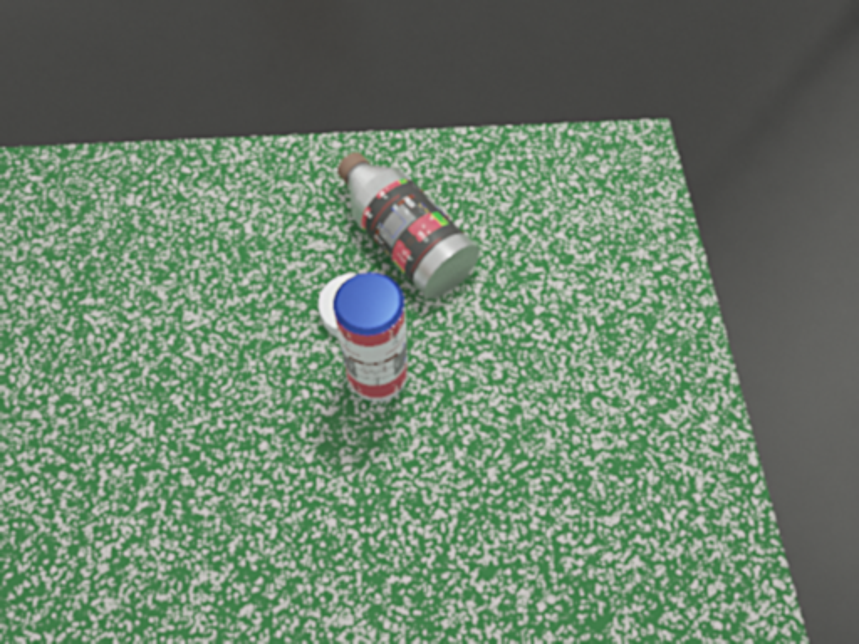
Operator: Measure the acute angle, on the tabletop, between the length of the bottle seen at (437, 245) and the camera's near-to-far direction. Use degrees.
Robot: 39°
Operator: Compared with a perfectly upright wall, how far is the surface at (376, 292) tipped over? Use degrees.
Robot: 90°
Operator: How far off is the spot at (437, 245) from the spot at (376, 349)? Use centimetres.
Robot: 13.4 centimeters
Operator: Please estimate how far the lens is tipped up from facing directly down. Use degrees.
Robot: 28°
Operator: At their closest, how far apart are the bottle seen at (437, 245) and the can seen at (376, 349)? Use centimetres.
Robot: 5.0 centimeters
